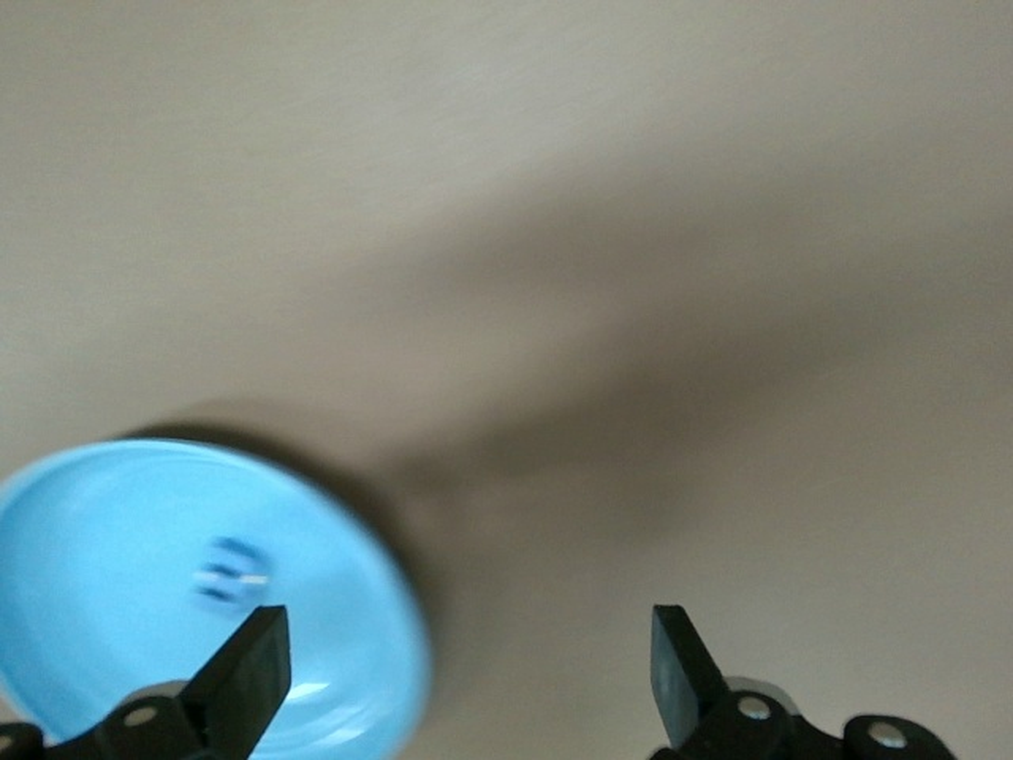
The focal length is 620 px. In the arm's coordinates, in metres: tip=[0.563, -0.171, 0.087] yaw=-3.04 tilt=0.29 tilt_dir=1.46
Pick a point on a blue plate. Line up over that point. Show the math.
Blue plate: at (95, 523)
Going straight down, the gripper lands at: (500, 454)
Gap right in the picture ≈ -0.179 m
Gap up in the picture ≈ -0.033 m
Picture right, in the arm's axes = (cos(yaw), sin(yaw)) = (cos(-3.04), sin(-3.04)) = (-0.995, -0.101)
Picture up, in the arm's axes = (-sin(yaw), cos(yaw)) = (0.101, -0.995)
Move = gap right × picture right + gap up × picture up = -0.179 × (-0.995, -0.101) + (-0.033) × (0.101, -0.995) = (0.175, 0.051) m
Goal = tip + move = (0.563, -0.171) + (0.175, 0.051) = (0.738, -0.120) m
Length of the move = √(0.175² + 0.051²) = 0.182 m
Lined up before moving (within 0.02 m)? 0.182 ≥ 0.02, so no
